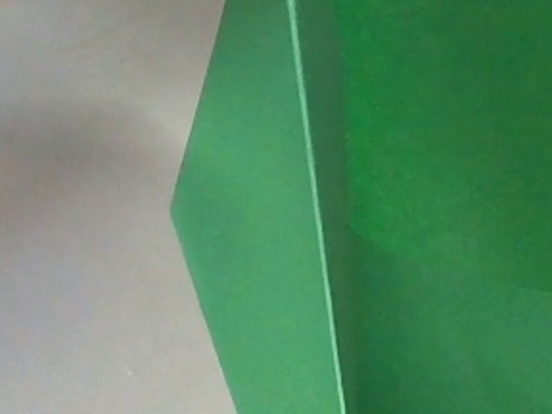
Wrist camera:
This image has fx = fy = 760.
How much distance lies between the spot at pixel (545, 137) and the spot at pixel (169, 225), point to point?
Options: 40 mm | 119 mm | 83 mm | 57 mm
83 mm
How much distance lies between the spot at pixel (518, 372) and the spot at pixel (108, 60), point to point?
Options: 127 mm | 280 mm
127 mm
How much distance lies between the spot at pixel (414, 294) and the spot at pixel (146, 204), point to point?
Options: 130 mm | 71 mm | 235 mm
71 mm
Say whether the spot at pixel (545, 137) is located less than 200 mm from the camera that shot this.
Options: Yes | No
Yes
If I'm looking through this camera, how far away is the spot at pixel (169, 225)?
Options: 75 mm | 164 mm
164 mm
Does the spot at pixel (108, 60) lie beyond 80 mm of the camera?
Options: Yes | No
Yes
